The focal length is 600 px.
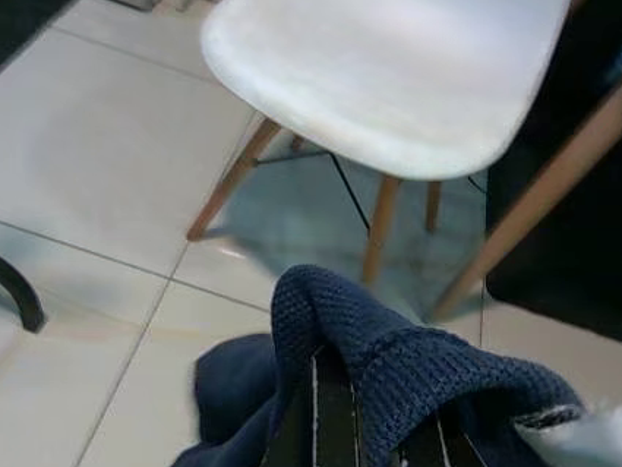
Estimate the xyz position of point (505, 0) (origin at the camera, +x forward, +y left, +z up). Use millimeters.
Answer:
(896, -291, 345)

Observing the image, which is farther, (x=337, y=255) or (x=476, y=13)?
(x=337, y=255)

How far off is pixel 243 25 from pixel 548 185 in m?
0.527

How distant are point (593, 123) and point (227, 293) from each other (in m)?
0.653

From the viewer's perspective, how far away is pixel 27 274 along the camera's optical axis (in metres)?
0.980

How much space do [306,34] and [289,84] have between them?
0.112 metres

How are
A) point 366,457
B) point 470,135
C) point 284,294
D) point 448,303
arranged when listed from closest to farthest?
point 366,457
point 284,294
point 470,135
point 448,303

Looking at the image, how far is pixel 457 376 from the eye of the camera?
0.251 ft

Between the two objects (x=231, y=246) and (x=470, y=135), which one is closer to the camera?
(x=470, y=135)

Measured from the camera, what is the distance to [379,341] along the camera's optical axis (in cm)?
8.4

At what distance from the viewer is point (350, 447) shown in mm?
72

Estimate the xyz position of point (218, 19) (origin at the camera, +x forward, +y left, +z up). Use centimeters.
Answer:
(84.8, 12.6, 29.6)

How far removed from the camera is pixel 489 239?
3.407 ft

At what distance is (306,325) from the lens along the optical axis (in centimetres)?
10.6

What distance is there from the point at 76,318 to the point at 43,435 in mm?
194

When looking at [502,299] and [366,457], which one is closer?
[366,457]

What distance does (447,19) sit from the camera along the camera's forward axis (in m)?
0.918

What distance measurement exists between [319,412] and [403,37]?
0.903m

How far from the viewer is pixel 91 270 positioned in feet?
3.329

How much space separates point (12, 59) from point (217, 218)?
22.58 inches

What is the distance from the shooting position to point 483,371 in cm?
7.8

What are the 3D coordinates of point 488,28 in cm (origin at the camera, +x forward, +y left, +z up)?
(90.6, -26.8, 30.7)

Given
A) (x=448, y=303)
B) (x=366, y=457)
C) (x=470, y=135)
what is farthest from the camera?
(x=448, y=303)
